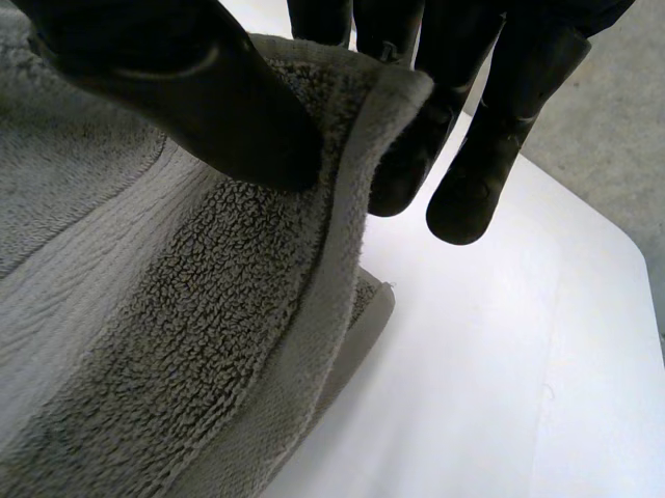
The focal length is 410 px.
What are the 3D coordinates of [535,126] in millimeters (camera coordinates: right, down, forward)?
(292, -169, 574)

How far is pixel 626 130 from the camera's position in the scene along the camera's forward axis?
524mm

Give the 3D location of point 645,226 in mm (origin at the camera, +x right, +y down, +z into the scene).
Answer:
(441, -26, 564)

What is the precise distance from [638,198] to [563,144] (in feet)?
0.402

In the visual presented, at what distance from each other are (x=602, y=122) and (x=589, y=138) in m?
0.023

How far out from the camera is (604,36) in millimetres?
492

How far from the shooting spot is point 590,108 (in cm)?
53.2

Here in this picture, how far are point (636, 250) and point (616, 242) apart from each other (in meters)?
0.037

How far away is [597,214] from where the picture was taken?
0.579m

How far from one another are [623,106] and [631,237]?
185mm

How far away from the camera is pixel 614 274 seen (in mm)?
488

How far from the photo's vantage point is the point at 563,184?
1.934ft

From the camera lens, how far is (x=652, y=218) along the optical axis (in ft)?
1.823

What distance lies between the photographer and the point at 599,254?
504 millimetres
